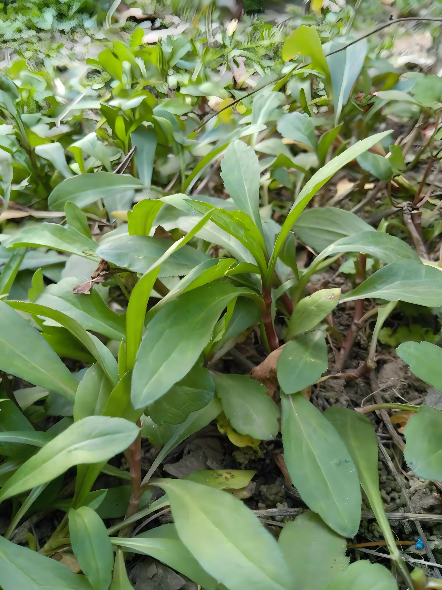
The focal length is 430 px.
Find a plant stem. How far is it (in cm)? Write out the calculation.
Pixel: (269, 320)
Endpoints: (263, 286), (273, 350)
Size in the image = √((273 - 263)² + (350 - 286)²) = 65 px
Physical size ≈ 2.9 cm
Depth = focal length × physical size / size in the image = 430 × 2.9 / 65 = 19.2 cm
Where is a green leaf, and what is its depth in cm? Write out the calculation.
Pixel: (366, 469)
Endpoints: (347, 409), (409, 584)
Size in the image = √((409 - 347)² + (584 - 409)²) = 186 px
Physical size ≈ 7.4 cm
Depth = focal length × physical size / size in the image = 430 × 7.4 / 186 = 17.1 cm
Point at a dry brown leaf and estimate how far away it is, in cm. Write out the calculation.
Pixel: (268, 371)
Endpoints: (268, 394), (283, 344)
Size in the image = √((283 - 268)² + (394 - 344)²) = 52 px
Physical size ≈ 2.3 cm
Depth = focal length × physical size / size in the image = 430 × 2.3 / 52 = 19.0 cm
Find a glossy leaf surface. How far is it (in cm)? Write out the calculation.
Pixel: (320, 465)
Endpoints: (289, 396), (352, 536)
Size in the image = √((352 - 289)² + (536 - 396)²) = 154 px
Physical size ≈ 5.5 cm
Depth = focal length × physical size / size in the image = 430 × 5.5 / 154 = 15.4 cm
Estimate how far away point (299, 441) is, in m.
0.161
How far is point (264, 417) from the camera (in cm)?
17.0
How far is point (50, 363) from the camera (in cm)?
16.8
